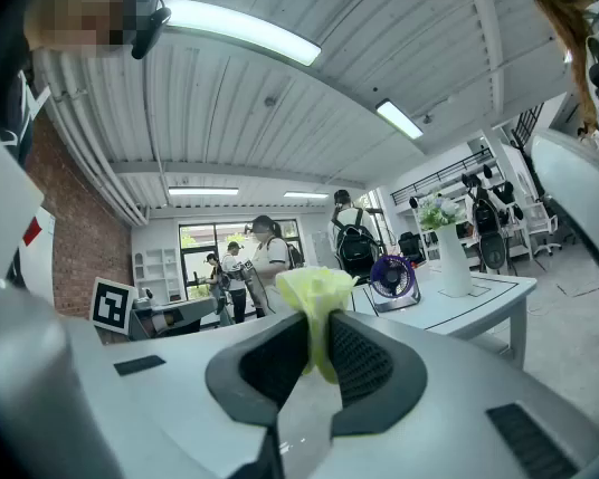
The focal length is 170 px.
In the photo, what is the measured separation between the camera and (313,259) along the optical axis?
200.42 inches

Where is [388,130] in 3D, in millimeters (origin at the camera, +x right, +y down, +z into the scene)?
(1492, -1876, 2297)

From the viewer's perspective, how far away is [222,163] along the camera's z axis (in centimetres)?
262.8

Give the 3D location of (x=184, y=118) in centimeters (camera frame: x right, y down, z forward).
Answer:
(-143.0, -141.0, 157.1)

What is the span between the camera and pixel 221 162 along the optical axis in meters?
2.600

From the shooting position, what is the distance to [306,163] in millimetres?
3143

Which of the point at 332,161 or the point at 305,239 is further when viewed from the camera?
the point at 305,239

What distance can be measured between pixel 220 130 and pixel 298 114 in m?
1.070

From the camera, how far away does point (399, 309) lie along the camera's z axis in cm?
51.7

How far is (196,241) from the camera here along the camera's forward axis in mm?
4081

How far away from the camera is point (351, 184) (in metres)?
4.264

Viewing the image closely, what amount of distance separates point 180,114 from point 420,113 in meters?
3.499

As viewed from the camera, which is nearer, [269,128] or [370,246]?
[370,246]

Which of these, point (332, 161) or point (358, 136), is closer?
point (358, 136)

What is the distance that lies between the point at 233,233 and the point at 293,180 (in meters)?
2.336

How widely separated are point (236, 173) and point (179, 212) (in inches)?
85.08

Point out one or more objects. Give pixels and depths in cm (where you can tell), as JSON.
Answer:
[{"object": "yellow cloth", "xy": [317, 295]}, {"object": "white vase", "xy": [450, 258], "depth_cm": 40.7}]

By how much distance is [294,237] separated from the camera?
17.190 feet
